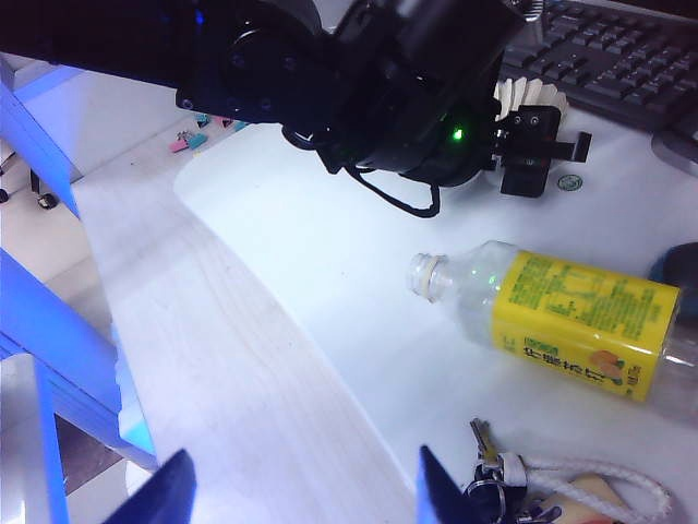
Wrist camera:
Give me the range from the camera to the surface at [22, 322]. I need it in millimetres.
996 mm.
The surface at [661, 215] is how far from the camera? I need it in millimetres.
358 mm.
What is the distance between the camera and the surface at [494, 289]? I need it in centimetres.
29.3 cm.
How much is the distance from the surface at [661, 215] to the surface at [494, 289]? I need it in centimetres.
16.0 cm.
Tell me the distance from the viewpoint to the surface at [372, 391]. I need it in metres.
0.330 m.
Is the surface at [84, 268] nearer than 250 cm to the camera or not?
Yes.
